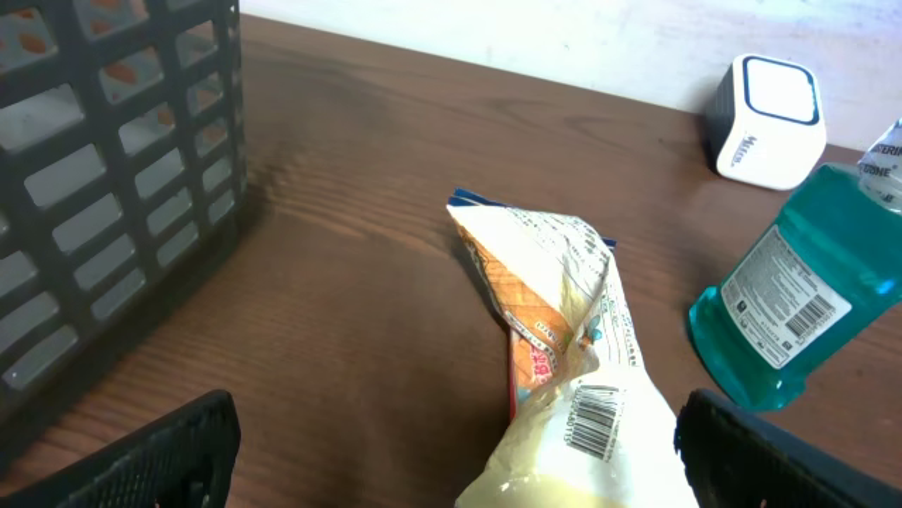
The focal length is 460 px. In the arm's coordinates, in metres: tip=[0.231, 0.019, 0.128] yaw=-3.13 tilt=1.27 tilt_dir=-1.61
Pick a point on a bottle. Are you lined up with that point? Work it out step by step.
Bottle: at (789, 288)
Where the gripper would land if lowered straight down: below the image
Gap right in the image: about 0.186 m
Gap up in the image: about 0.114 m
Image right, in the arm's axes = (cos(yaw), sin(yaw)) = (cos(-3.13), sin(-3.13)) = (-1.000, -0.012)
Image up, in the arm's axes = (-sin(yaw), cos(yaw)) = (0.012, -1.000)
Move = gap right * image right + gap up * image up = 0.186 * (-1.000, -0.012) + 0.114 * (0.012, -1.000) = (-0.185, -0.116) m
Target = tip + move = (0.231, 0.019) + (-0.185, -0.116) = (0.046, -0.097) m
Length of the move = sqrt((-0.185)^2 + (-0.116)^2) = 0.218 m
Lined up (within 0.02 m)? 0.218 >= 0.02, so no
